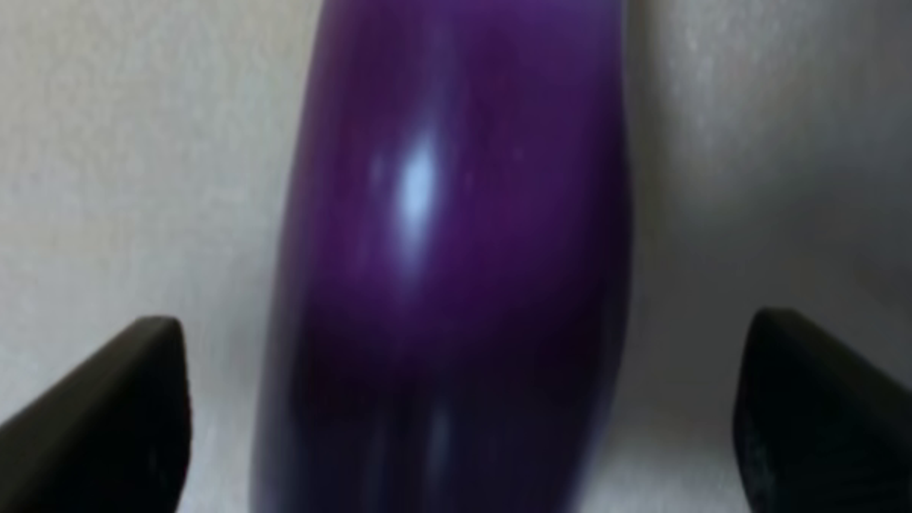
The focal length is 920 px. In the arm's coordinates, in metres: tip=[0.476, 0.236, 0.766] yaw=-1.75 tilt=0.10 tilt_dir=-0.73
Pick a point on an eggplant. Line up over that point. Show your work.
Eggplant: pixel (465, 178)
Spot straight below the gripper: (460, 378)
Offset right in the picture: about 0.001 m
Offset up in the picture: about 0.031 m
Picture right, in the arm's axes = (cos(yaw), sin(yaw)) = (cos(-1.75), sin(-1.75)) = (-0.178, -0.984)
Picture up, in the arm's axes = (-sin(yaw), cos(yaw)) = (0.984, -0.178)
Move = offset right * picture right + offset up * picture up = 0.001 * (-0.178, -0.984) + 0.031 * (0.984, -0.178) = (0.030, -0.007) m
Goal = tip + move = (0.476, 0.236) + (0.030, -0.007) = (0.506, 0.229) m
Length of the move = sqrt(0.030^2 + (-0.007)^2) = 0.031 m
Lined up before moving (within 0.02 m)? 0.031 >= 0.02, so no
